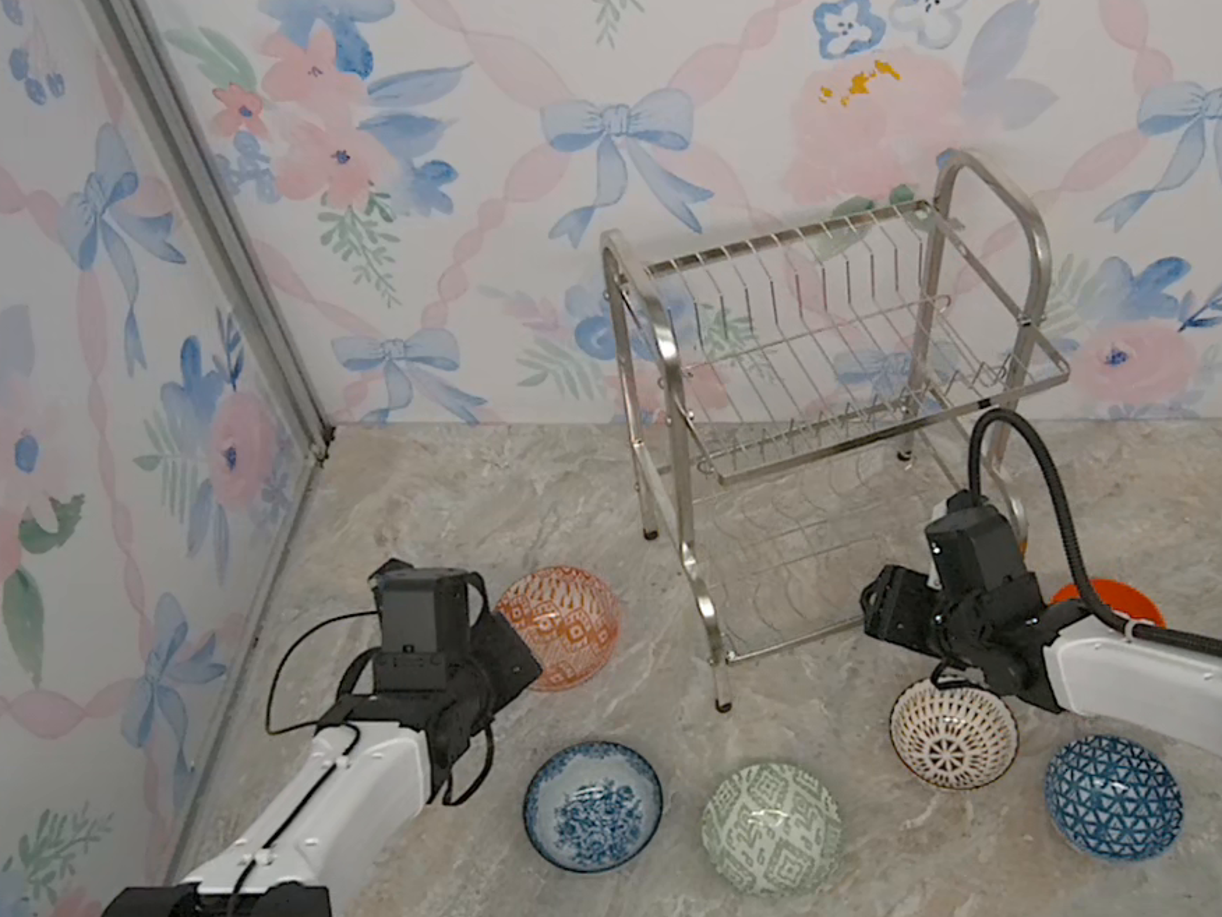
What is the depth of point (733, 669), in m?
0.94
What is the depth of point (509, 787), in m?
0.95
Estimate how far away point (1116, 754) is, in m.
0.92
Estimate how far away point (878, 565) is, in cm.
110.6
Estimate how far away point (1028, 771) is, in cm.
95.6
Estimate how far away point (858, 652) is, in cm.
103.6
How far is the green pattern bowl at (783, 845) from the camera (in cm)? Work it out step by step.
Opposite edges: (734, 894), (832, 796)
Physical size ≈ 11.5 cm
Size in pixels = √((832 - 734)² + (894 - 796)²) = 139 px
Focal length ≈ 1040 px
Depth = focal length · physical size / size in pixels = 1040 · 11.5 / 139 = 86.0 cm
